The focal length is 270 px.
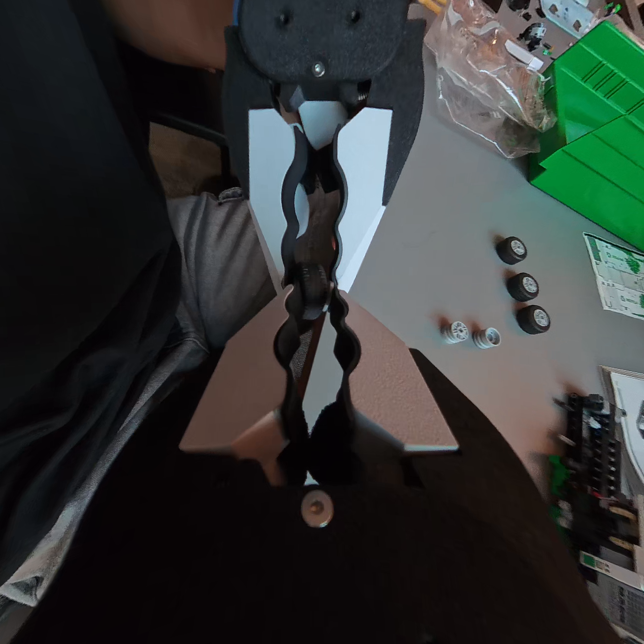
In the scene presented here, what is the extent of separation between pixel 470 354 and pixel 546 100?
1.312ft

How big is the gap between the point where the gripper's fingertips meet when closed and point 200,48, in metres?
0.257

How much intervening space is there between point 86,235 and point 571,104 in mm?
664

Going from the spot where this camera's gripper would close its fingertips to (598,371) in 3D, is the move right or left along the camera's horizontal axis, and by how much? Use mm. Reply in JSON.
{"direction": "right", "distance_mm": 310}

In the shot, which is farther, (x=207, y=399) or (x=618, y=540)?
(x=618, y=540)

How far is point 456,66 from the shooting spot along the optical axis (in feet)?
1.106

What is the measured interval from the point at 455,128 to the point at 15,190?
0.438 meters

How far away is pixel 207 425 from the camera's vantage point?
0.068m

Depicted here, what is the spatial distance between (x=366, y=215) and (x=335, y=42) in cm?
7.1

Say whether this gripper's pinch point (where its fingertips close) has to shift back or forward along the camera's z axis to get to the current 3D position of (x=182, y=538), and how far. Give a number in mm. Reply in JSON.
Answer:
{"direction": "back", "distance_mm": 107}

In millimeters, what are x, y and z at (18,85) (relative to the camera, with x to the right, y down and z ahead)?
(-141, -110, 126)

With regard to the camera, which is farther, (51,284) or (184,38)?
(184,38)

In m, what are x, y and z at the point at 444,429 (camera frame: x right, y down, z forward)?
(0.031, 0.027, 0.068)

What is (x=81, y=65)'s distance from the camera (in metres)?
0.152

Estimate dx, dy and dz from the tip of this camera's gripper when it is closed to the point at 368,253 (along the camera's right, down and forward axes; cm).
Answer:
(4.5, -4.9, 10.1)

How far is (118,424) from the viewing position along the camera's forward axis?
0.755ft

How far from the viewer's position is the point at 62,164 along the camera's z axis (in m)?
0.154

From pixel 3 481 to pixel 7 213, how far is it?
0.187 metres

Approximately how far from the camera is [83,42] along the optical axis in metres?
0.151

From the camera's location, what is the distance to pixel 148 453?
6.2 cm

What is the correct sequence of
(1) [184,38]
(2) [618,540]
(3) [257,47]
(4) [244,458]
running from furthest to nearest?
(1) [184,38], (2) [618,540], (3) [257,47], (4) [244,458]

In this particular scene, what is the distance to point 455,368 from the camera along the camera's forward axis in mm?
245

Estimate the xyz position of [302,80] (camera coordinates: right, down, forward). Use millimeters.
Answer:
(-9, -110, 123)

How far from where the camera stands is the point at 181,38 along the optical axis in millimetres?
229

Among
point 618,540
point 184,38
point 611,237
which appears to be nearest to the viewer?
point 618,540

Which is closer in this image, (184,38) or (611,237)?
(184,38)

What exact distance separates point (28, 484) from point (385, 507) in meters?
0.271
